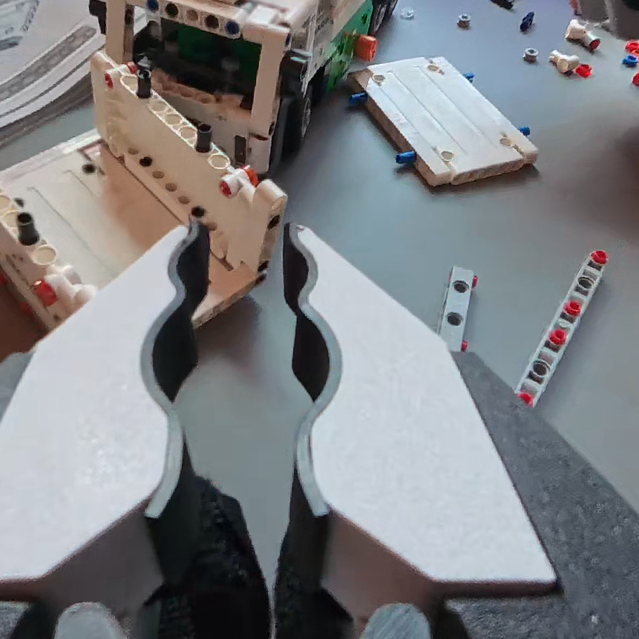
Along the camera's viewing axis, the spot at pixel (54, 614) is 0.061 meters out.
The spot at pixel (347, 146) has a depth from the camera of 0.282 meters.
In this image, the depth of the flat white panel at (448, 117) is roughly 0.293 meters.
The direct distance between the spot at pixel (260, 243) and the flat white panel at (448, 117) works out to 0.147 meters.
The picture puts the spot at pixel (24, 180) at a depth of 0.218 meters.
The estimated depth of the spot at pixel (214, 607) from the camera is 0.159 meters.
